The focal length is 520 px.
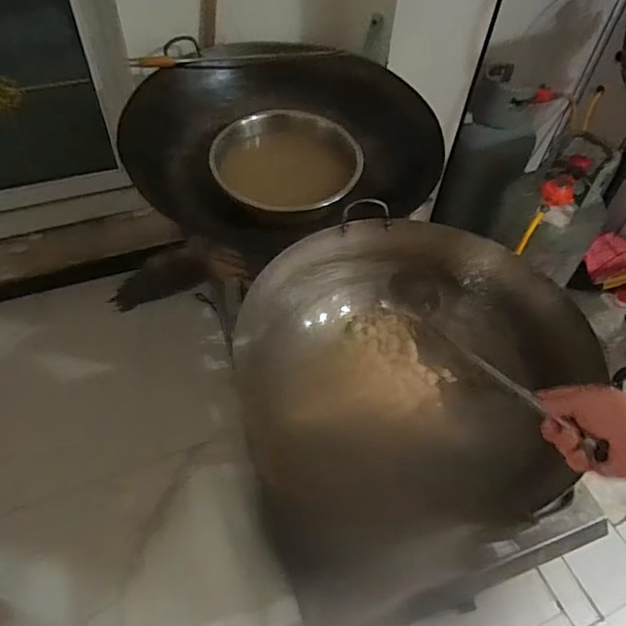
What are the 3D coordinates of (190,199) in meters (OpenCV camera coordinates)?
(-0.310, -0.285, 1.303)

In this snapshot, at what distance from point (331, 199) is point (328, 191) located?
24 millimetres

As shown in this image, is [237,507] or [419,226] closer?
[419,226]

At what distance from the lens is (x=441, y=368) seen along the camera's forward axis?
105.7cm

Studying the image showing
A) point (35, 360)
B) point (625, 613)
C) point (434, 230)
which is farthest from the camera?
point (35, 360)

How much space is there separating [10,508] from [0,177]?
1.002 metres

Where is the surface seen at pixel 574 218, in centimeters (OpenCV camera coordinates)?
(83.1, -30.1, 164.2)

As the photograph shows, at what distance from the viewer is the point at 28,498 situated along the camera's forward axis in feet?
4.631

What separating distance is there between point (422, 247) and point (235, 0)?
92.6 cm

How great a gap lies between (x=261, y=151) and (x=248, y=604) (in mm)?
1265

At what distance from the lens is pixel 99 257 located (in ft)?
6.388

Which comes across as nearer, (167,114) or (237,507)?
(167,114)

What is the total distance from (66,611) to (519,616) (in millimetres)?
1214

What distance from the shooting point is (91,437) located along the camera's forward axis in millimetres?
1927

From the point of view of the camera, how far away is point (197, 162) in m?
1.329

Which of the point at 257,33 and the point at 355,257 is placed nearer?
the point at 355,257

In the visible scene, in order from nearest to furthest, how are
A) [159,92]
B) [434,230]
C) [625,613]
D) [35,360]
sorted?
[434,230] < [159,92] < [625,613] < [35,360]

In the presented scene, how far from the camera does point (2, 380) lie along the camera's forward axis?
1.751 meters

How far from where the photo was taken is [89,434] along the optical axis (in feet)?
6.321

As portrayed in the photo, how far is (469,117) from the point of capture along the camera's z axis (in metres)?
1.799

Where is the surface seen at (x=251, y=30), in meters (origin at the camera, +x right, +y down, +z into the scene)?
(-0.175, -0.805, 1.469)

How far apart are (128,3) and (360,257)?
897 mm

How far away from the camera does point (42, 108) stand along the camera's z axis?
1555mm
